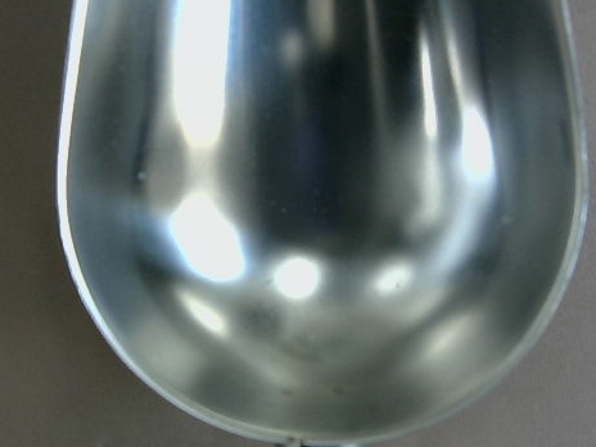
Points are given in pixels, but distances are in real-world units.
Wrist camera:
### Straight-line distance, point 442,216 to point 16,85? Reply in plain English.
Point 442,216 and point 16,85 are 108 millimetres apart.

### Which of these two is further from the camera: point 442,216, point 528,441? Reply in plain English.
Comparing point 442,216 with point 528,441, the object at greater depth is point 528,441.

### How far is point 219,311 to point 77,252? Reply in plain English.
The actual distance between point 219,311 and point 77,252 is close to 32 millimetres.

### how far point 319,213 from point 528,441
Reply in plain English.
Measured point to point, point 319,213 and point 528,441 are 95 millimetres apart.

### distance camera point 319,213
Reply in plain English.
Seen from the camera, point 319,213 lies at a depth of 130 millimetres.

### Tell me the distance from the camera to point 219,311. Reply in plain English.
Looking through the camera, point 219,311 is about 128 millimetres away.

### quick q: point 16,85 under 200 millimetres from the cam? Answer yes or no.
Yes.

